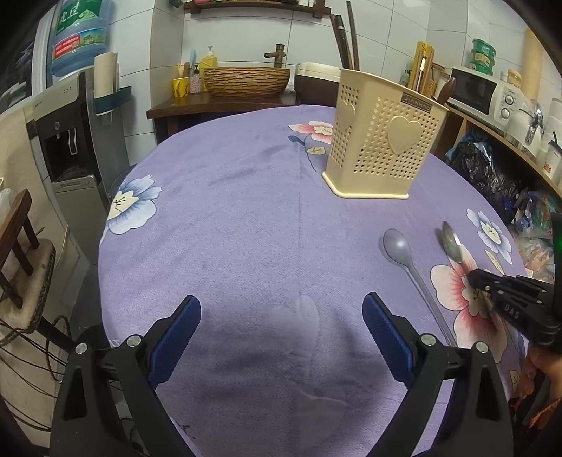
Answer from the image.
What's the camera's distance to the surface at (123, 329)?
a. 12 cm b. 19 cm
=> a.
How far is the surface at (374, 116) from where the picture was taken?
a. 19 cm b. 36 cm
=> a.
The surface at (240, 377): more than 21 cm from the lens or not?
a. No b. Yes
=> a.
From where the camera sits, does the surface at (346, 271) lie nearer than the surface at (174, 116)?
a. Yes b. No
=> a.
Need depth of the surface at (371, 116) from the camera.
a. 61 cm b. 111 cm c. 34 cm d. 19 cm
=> d.
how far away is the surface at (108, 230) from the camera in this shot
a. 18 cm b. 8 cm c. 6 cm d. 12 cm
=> a.
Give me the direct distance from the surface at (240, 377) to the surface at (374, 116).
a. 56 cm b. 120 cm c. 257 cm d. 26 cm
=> d.
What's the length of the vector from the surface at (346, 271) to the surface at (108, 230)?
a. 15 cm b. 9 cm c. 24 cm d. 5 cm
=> c.
